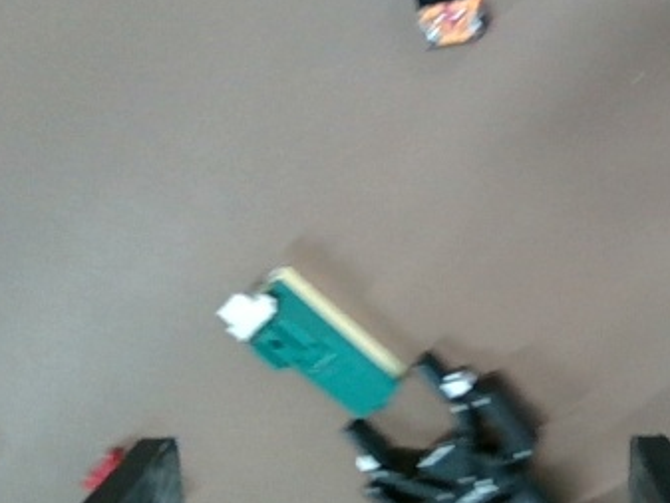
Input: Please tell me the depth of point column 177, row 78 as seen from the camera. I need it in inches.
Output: 20.7 in, roughly.
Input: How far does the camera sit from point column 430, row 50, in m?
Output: It's 0.463 m away.
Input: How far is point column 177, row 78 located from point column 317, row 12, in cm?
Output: Roughly 11.1 cm.
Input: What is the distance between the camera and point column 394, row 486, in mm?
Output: 609 mm from the camera.
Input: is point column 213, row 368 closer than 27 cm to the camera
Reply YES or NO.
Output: NO
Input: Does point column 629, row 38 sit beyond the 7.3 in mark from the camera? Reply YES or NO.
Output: YES
